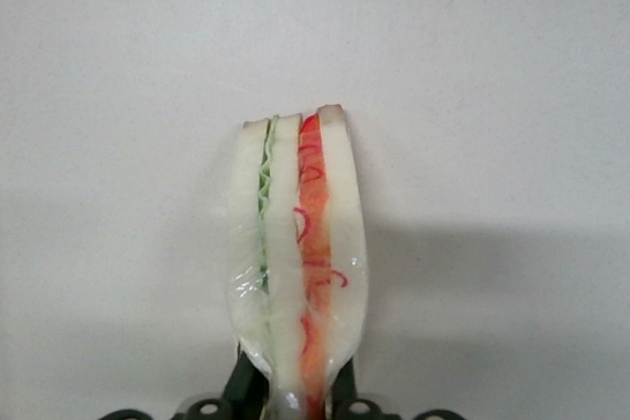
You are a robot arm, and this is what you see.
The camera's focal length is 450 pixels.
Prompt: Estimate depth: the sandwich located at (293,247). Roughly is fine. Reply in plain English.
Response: The camera is separated from the sandwich located at (293,247) by 6 inches.

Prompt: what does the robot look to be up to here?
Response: It seems to be gripping a wrapped sandwich, to pick it up or place it.

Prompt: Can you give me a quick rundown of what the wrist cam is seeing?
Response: A wrapped sandwich with white bread, a thin green layer and an orange-red filling sits between the black jaws of a gripper. Behind it is a plain, light grey surface with a soft shadow on the right.

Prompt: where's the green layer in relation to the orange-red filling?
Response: To its left, with white bread between

